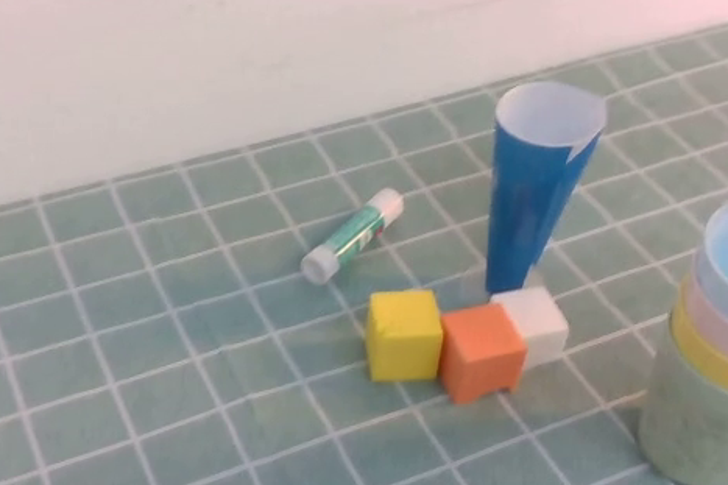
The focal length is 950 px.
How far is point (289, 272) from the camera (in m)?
0.60
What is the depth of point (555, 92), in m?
0.49
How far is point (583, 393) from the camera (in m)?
0.53
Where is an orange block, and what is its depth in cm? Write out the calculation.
Location: (485, 350)
Edges: (471, 309), (491, 392)
Apparent size = √((491 − 471)² + (392 − 309)²) = 85 px
True size ≈ 4.7 cm
Distance from the camera = focal length × true size ÷ apparent size = 950 × 4.7 ÷ 85 = 52.5 cm
